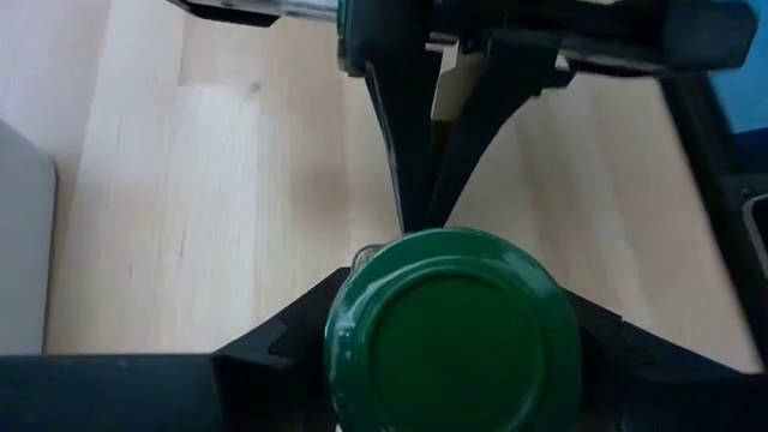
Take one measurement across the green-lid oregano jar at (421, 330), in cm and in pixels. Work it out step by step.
True span ≈ 4.4 cm
Opposite edges: (325, 330), (579, 330)
Span in the image = 579 - 325 = 254 px
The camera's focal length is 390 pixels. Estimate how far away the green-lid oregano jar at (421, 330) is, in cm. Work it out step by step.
Distance from the camera = focal length * true span / span in the image = 390 * 4.4 / 254 = 6.8 cm
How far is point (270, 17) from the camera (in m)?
0.132
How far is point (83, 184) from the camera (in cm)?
20.5
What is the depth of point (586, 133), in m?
0.225
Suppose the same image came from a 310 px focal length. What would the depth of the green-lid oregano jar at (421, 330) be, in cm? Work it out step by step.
Distance from the camera = focal length * true span / span in the image = 310 * 4.4 / 254 = 5.4 cm
